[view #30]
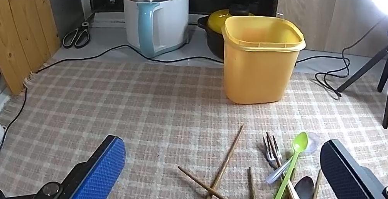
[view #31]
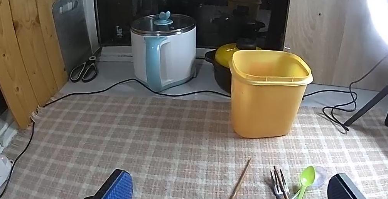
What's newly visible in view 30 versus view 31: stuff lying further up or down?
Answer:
Down
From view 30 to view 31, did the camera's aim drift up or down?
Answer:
Up
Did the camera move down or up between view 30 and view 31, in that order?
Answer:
Up
